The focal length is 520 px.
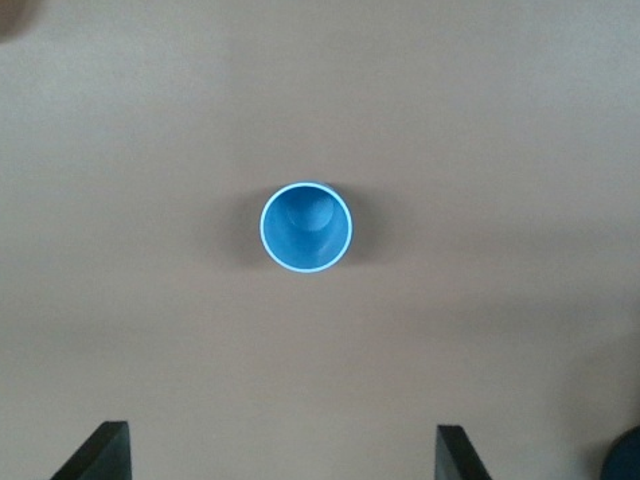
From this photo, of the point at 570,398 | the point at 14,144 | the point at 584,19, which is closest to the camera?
the point at 584,19

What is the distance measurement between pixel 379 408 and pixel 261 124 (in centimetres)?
34.4

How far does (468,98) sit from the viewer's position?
1.707ft

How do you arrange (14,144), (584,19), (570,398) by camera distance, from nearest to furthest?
(584,19)
(14,144)
(570,398)

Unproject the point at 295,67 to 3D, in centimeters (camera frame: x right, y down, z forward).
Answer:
(-2.5, -17.0, 51.7)

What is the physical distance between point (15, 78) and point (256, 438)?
46.9cm

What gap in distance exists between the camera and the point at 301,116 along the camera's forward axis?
52.7 centimetres

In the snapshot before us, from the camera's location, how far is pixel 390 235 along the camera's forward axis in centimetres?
55.3

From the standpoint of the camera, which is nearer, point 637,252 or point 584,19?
point 584,19

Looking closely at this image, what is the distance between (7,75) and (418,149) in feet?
1.39

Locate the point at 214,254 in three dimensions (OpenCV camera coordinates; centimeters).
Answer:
(-11.4, 1.6, 56.2)

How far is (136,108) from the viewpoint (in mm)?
529

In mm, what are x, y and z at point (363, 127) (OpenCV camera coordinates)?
(44, -114, 529)

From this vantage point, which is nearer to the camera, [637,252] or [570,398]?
[637,252]

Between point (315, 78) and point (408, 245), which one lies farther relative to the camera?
point (408, 245)

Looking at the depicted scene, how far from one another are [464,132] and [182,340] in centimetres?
37.9

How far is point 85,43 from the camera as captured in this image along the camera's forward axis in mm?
516

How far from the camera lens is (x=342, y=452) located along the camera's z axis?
24.12 inches

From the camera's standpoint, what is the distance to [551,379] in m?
0.59

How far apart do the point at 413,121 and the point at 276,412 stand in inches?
14.14

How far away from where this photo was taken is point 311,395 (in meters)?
0.60

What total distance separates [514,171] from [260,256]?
0.918ft

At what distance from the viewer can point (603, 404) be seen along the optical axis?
0.59 metres
